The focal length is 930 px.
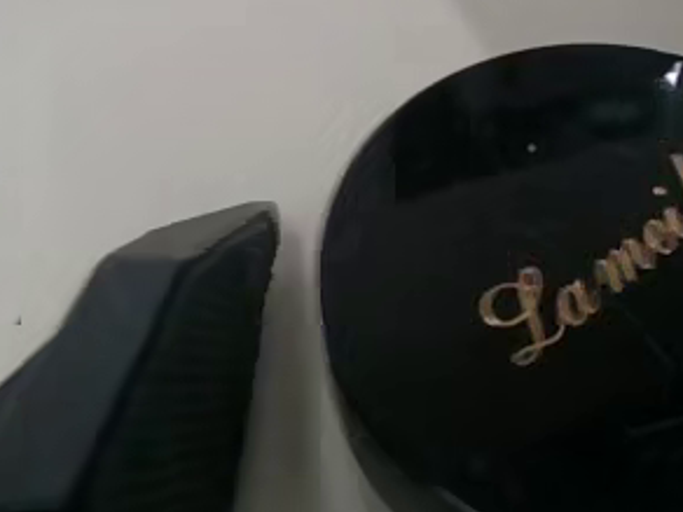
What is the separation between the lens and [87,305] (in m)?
0.07

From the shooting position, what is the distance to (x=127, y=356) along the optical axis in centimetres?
6.9

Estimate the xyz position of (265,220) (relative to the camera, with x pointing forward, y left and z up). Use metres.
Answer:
(0.097, 0.008, 0.004)

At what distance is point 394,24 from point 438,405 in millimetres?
78

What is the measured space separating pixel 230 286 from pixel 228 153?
0.04m

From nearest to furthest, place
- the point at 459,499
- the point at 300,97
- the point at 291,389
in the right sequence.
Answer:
the point at 459,499 → the point at 291,389 → the point at 300,97

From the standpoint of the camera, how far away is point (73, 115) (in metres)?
0.13

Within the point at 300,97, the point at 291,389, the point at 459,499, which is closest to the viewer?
the point at 459,499

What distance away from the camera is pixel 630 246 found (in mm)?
74

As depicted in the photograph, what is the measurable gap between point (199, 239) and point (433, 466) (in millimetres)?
32

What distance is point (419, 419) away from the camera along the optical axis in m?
0.07

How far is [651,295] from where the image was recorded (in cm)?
7.1

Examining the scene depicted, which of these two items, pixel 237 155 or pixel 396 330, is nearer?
pixel 396 330

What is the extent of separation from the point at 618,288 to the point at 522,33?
0.07 meters

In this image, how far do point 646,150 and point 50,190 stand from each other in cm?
7.6

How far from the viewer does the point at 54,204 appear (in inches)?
4.68

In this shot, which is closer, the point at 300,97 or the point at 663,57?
the point at 663,57

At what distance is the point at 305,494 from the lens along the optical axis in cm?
9.3

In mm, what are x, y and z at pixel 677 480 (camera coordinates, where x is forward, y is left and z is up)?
(64, -23, -16)

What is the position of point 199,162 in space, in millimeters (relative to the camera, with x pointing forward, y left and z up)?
(120, 18, 12)

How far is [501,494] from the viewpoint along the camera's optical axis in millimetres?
65
